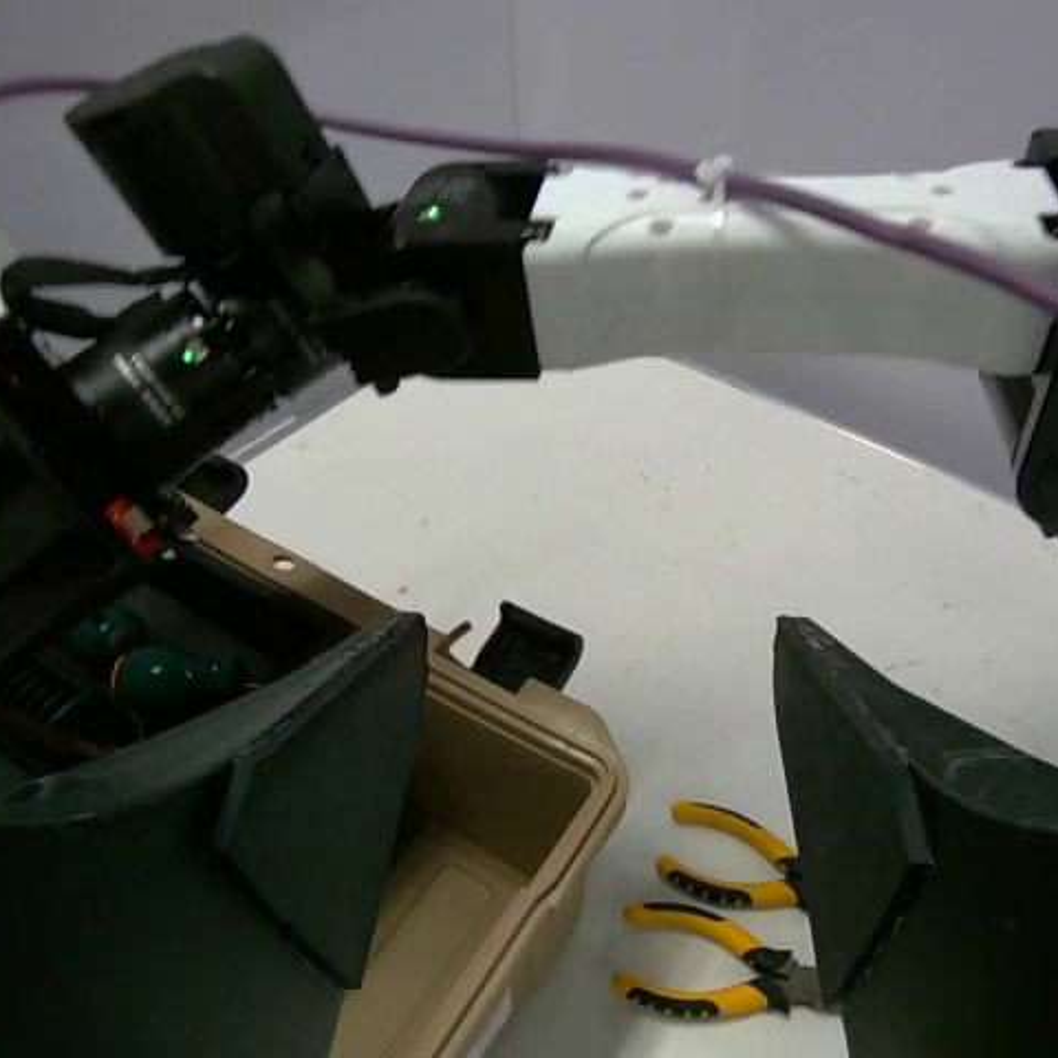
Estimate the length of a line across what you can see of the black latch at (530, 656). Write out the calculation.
Physical size ≈ 5.1 cm
Edges: (490, 637), (570, 675)
Apparent size = √((570 − 490)² + (675 − 637)²) = 89 px
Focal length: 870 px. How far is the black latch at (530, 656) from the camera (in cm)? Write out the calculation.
Depth = focal length × physical size ÷ apparent size = 870 × 5.1 ÷ 89 = 49.9 cm
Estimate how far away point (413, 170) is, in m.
0.824
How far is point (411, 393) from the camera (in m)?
0.849
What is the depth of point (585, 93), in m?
0.846
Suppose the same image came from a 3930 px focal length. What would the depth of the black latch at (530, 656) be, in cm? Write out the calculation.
Depth = focal length × physical size ÷ apparent size = 3930 × 5.1 ÷ 89 = 225.2 cm
